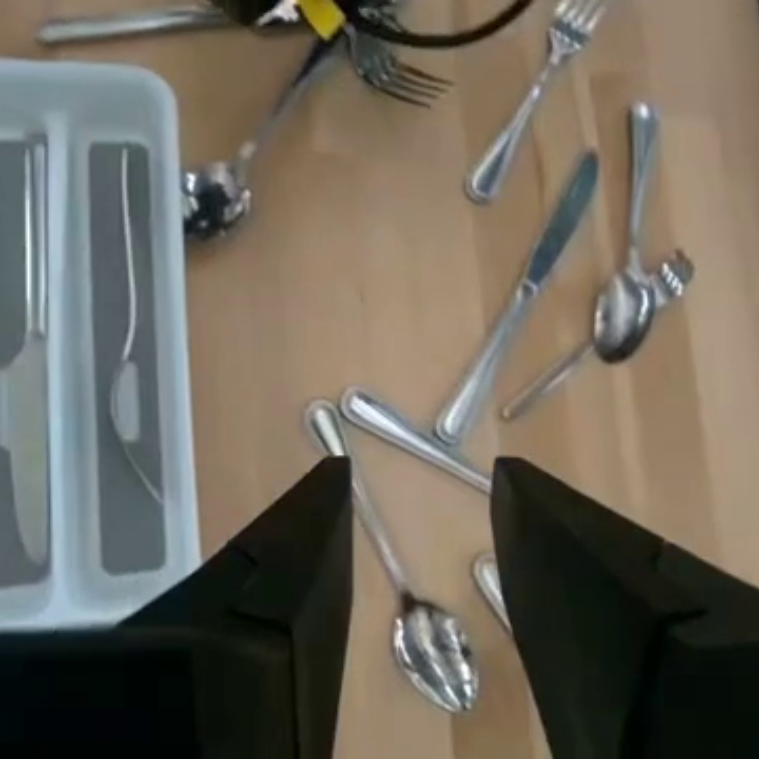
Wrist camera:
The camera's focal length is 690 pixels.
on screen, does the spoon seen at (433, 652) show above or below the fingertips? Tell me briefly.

The spoon seen at (433, 652) appears below the fingertips in the photo.

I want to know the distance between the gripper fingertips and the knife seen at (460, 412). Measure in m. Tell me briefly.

approx 0.298 metres

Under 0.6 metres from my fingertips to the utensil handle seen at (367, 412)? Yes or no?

yes

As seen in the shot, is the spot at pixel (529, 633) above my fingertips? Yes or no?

No.

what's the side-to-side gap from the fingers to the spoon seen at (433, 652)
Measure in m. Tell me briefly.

My estimate is 0.030 metres to the right.

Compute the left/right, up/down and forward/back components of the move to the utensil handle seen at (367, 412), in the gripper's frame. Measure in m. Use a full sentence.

It's 0.004 metres to the left, 0.098 metres down and 0.264 metres forward.

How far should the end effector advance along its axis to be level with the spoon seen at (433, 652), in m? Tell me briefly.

0.195 metres or so.

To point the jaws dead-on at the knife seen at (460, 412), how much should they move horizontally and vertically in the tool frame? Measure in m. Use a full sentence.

The gripper should go 0.050 metres to the right and 0.103 metres down.

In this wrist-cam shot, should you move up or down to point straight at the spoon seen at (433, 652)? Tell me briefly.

Camera frame says down.

